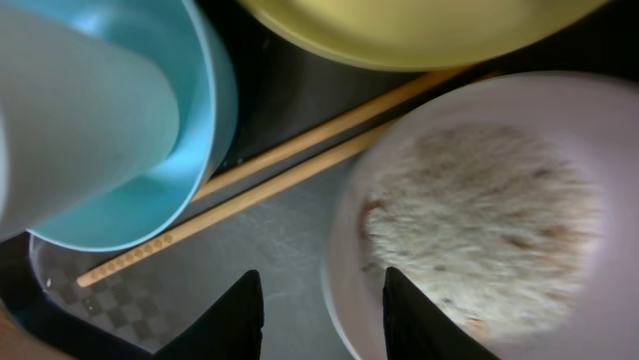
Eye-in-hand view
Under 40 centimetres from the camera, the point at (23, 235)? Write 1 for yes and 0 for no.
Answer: 1
